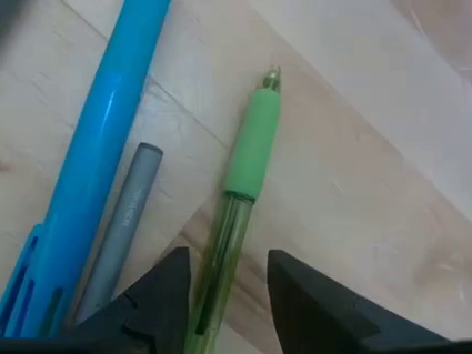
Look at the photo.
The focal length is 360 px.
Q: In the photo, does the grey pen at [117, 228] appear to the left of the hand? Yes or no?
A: Yes.
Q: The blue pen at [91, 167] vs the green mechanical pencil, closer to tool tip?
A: The green mechanical pencil.
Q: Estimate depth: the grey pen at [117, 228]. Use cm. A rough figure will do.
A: ~9 centimeters.
